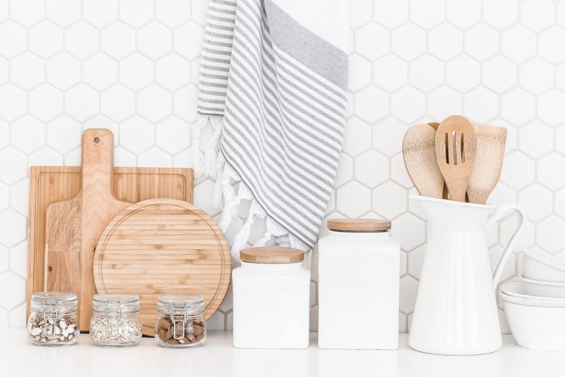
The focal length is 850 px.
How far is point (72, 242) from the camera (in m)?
1.518
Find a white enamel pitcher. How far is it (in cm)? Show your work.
Position in the image: (459, 279)
Opposite edges: (451, 354), (468, 203)
Apparent span = √((468 − 451)² + (354 − 203)²) = 152 px
Actual span ≈ 24.8 cm
Depth = focal length × actual span ÷ apparent span = 850 × 24.8 ÷ 152 = 138.7 cm
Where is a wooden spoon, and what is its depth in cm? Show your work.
Position in the image: (456, 154)
Opposite edges: (454, 115), (457, 200)
Apparent span = √((457 − 454)² + (200 − 115)²) = 85 px
Actual span ≈ 13.9 cm
Depth = focal length × actual span ÷ apparent span = 850 × 13.9 ÷ 85 = 139.0 cm
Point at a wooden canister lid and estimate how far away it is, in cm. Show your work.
Position in the image: (272, 255)
Opposite edges: (239, 255), (303, 255)
Apparent span = 303 − 239 = 64 px
Actual span ≈ 10.7 cm
Depth = focal length × actual span ÷ apparent span = 850 × 10.7 ÷ 64 = 142.1 cm
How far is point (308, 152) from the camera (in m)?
1.500
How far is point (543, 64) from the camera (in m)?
1.546
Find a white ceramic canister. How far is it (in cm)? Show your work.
Position in the image: (358, 285)
Opposite edges: (357, 349), (358, 218)
Apparent span = √((358 − 357)² + (349 − 218)²) = 131 px
Actual span ≈ 21.5 cm
Depth = focal length × actual span ÷ apparent span = 850 × 21.5 ÷ 131 = 139.5 cm
